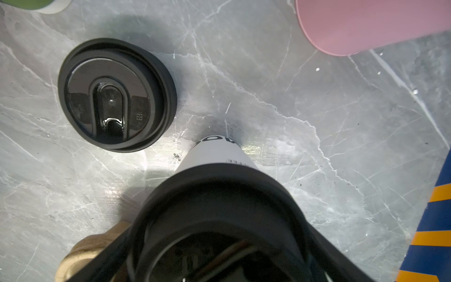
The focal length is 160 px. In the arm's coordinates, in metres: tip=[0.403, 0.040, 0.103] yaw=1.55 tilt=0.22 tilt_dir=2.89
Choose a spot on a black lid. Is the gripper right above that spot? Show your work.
Black lid: pixel (116, 87)
Going straight down, the gripper lands at: (217, 163)
Error right in the picture ~ -0.081 m
Error up in the picture ~ 0.076 m
Picture right, in the arm's axes = (cos(yaw), sin(yaw)) = (cos(1.55), sin(1.55)) = (0.021, 1.000)
Picture up, in the arm's axes = (-sin(yaw), cos(yaw)) = (-1.000, 0.021)
Move = error right * picture right + error up * picture up = -0.081 * (0.021, 1.000) + 0.076 * (-1.000, 0.021) = (-0.078, -0.079) m
Target = tip + move = (0.403, 0.040) + (-0.078, -0.079) = (0.325, -0.039) m
Length of the move = sqrt((-0.078)**2 + (-0.079)**2) = 0.111 m
Lined up (within 0.02 m)? 0.111 >= 0.02, so no
